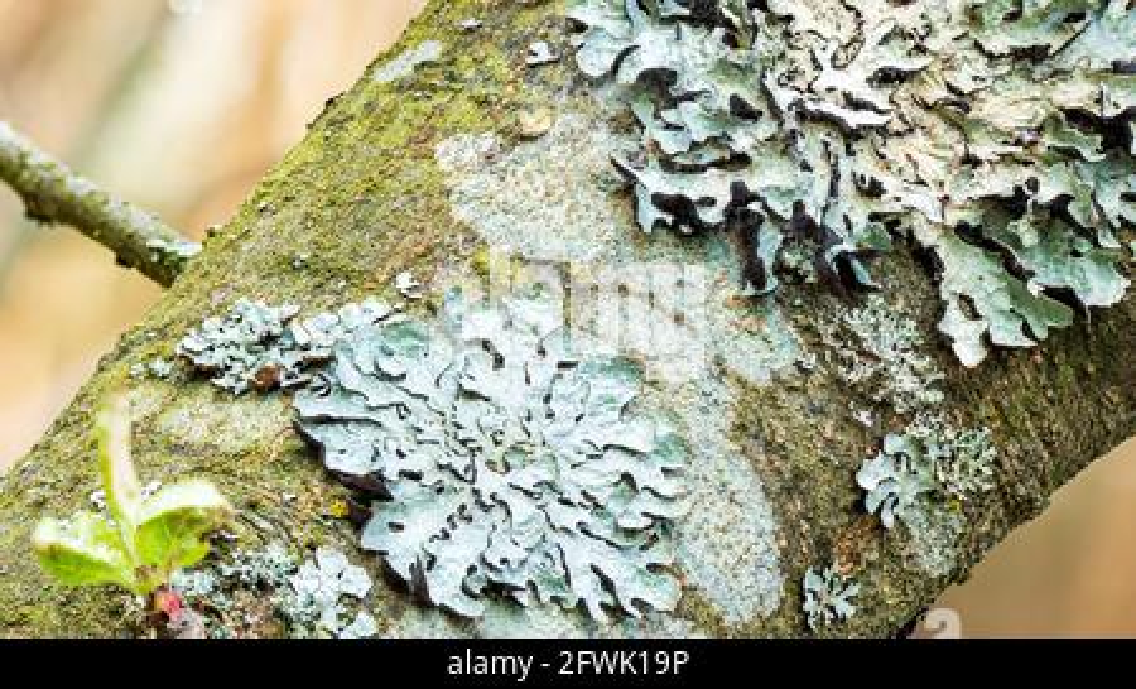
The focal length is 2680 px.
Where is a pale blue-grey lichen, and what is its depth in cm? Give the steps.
Pixel: (503, 463)
Edge pixels: (331, 367), (670, 559)
Size in pixels = √((670 − 331)² + (559 − 367)²) = 390 px
True size ≈ 4.7 cm
Depth = focal length × true size ÷ size in pixels = 2680 × 4.7 ÷ 390 = 32.3 cm
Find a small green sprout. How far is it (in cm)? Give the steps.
Pixel: (130, 521)
Edge pixels: (46, 571), (205, 480)
Size in pixels = √((205 − 46)² + (571 − 480)²) = 183 px
True size ≈ 2.0 cm
Depth = focal length × true size ÷ size in pixels = 2680 × 2.0 ÷ 183 = 29.3 cm
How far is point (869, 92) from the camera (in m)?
0.356
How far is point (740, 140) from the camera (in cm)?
34.9
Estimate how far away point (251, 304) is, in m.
0.340
